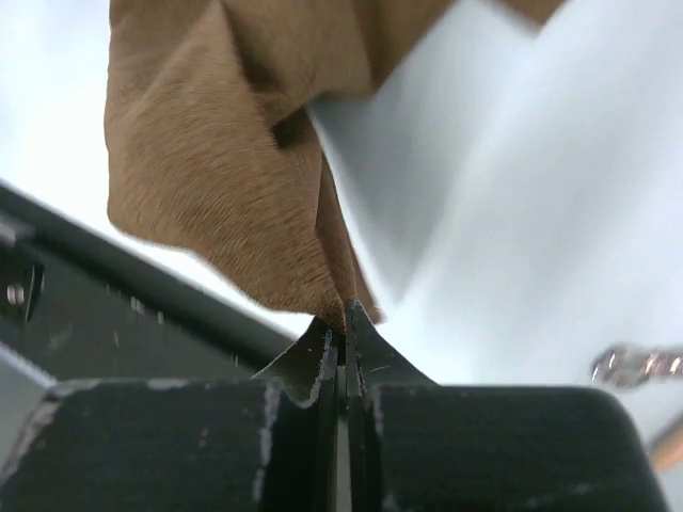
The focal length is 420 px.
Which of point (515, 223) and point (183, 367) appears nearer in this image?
point (515, 223)

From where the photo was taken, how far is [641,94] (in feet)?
0.74

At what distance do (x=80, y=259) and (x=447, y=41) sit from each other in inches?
14.18

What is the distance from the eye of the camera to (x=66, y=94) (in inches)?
13.90

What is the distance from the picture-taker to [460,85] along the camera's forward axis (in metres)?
0.25

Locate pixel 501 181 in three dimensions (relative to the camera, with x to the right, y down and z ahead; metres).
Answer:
(0.099, -0.044, 0.255)

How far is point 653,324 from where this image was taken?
237 millimetres

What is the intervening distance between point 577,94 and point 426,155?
0.09 metres

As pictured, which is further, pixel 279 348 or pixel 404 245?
pixel 279 348

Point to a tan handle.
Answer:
(670,448)

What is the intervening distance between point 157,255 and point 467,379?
0.865ft

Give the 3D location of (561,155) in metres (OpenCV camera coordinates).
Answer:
(0.131, -0.057, 0.242)

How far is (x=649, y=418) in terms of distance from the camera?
24.3 centimetres

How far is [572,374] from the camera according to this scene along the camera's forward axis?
0.835ft

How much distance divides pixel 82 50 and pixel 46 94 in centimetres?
5.6

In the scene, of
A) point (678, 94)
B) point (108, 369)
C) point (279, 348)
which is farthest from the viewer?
point (108, 369)

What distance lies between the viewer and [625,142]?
9.11 inches

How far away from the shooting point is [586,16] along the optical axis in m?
0.23

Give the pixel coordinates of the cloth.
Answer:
[235,160]
